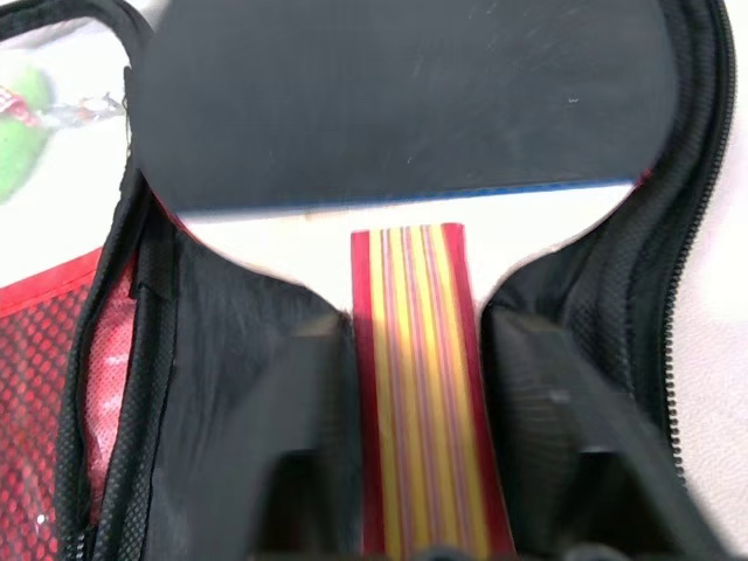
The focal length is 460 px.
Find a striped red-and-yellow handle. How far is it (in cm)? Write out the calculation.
Position in the image: (415, 387)
Edges: (361, 399), (482, 389)
Span in the image = √((482 − 361)² + (399 − 389)²) = 121 px
Real span ≈ 2.2 cm
Distance from the camera = focal length × real span / span in the image = 460 × 2.2 / 121 = 8.4 cm
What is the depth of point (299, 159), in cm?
11.4
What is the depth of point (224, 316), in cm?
12.4
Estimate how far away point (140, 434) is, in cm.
12.0
